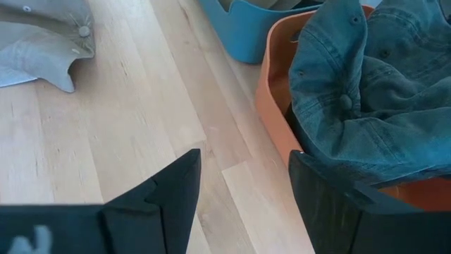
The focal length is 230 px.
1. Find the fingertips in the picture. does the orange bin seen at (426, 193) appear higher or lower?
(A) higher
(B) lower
(B)
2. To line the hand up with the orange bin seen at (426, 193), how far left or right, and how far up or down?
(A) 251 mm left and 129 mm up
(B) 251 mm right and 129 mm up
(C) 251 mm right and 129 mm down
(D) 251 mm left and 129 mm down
(C)
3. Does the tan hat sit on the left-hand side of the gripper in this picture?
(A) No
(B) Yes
(B)
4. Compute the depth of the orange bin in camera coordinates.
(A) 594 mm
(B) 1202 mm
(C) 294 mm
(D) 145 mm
(C)
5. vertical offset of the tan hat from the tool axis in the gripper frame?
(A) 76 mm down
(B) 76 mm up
(B)
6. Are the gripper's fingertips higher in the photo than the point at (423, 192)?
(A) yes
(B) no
(A)
